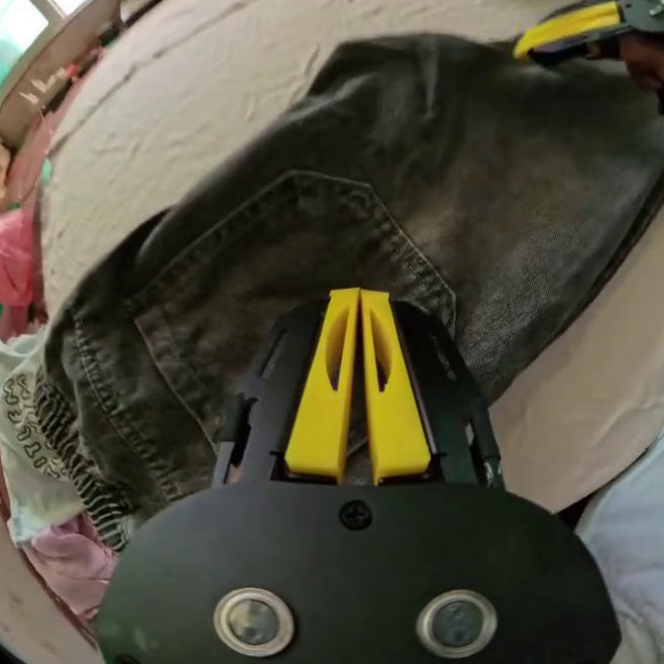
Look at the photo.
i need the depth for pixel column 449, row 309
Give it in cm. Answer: 21.9cm
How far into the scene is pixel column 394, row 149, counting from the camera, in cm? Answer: 22.3cm
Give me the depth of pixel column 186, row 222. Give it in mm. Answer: 240mm
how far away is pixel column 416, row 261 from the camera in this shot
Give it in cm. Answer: 22.7cm
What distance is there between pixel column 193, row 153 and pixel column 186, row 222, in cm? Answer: 17.4cm
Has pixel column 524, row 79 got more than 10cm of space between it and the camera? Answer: Yes
